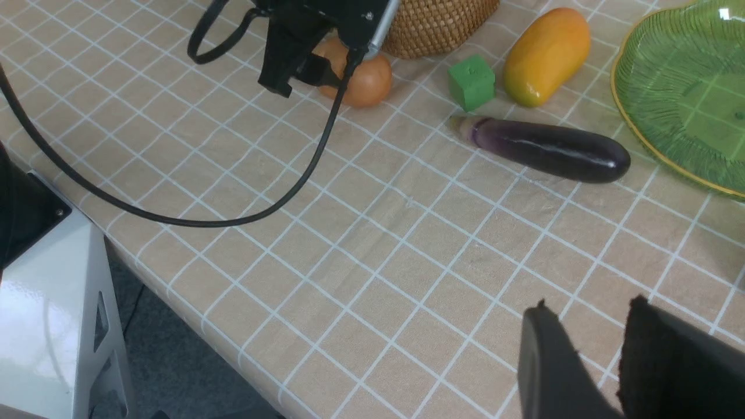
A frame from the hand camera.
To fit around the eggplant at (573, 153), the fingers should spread 4 cm.
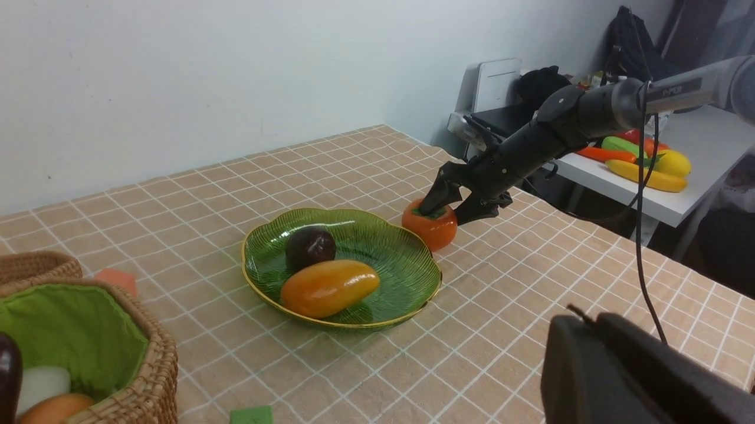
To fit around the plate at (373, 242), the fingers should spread 25 cm.
